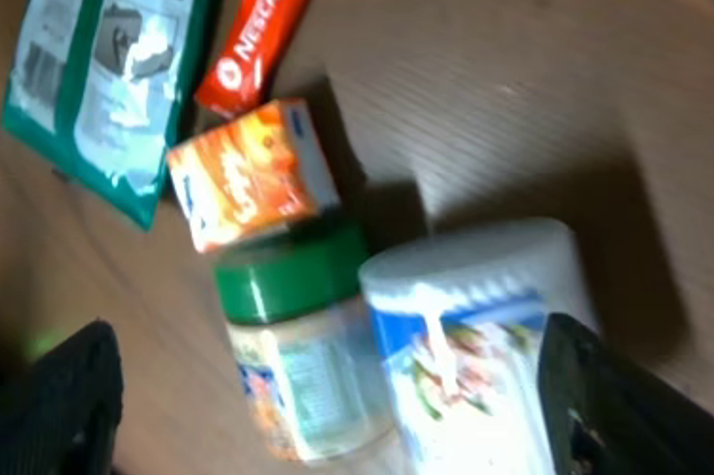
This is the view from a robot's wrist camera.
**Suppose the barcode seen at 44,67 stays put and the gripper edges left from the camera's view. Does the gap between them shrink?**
yes

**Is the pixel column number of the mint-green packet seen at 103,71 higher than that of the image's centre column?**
no

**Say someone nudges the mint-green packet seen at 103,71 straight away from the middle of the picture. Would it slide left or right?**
left

